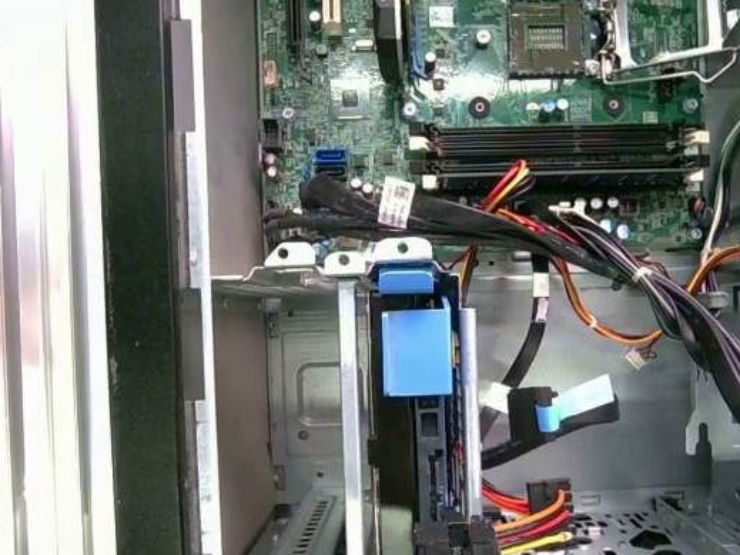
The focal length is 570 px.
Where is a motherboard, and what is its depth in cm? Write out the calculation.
Location: (429, 82)
Edges: (261, 111), (700, 111)
Apparent size = 700 - 261 = 439 px
Real size ~ 24.3 cm
Distance from the camera = focal length * real size / apparent size = 570 * 24.3 / 439 = 31.6 cm
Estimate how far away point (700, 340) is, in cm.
23.8
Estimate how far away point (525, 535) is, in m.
0.173
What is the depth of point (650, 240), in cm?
31.5
